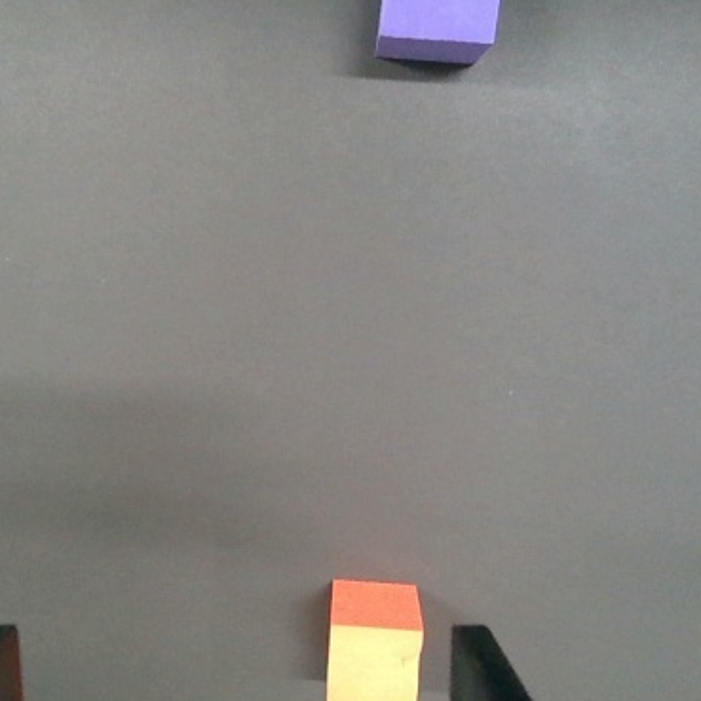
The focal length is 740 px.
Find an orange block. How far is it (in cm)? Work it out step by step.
Pixel: (375, 643)
Edge pixels: (329, 643), (420, 649)
Apparent size = √((420 - 329)² + (649 - 643)²) = 91 px
Real size ≈ 5.8 cm
Distance = focal length × real size / apparent size = 740 × 5.8 / 91 = 47.2 cm
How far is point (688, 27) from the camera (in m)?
0.424
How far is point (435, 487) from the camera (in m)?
0.507
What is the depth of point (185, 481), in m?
0.526
